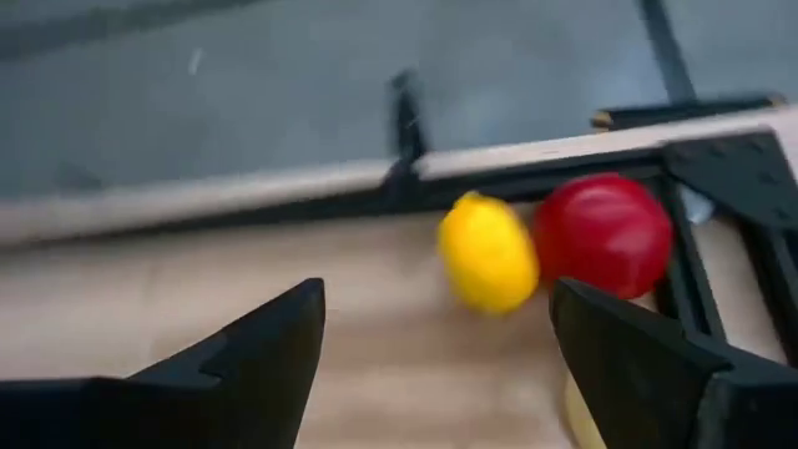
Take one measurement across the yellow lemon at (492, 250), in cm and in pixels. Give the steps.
Real size ≈ 5.0 cm
Endpoints: (445, 266), (530, 239)
Apparent size = sqrt((530 - 445)^2 + (266 - 239)^2) = 89 px
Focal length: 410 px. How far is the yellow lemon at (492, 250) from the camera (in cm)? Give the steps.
Depth = focal length * real size / apparent size = 410 * 5.0 / 89 = 23.0 cm
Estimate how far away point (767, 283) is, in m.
0.215
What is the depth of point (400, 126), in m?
0.273
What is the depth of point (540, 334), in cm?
23.8
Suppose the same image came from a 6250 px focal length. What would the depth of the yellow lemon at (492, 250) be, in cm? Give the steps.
Depth = focal length * real size / apparent size = 6250 * 5.0 / 89 = 351.1 cm
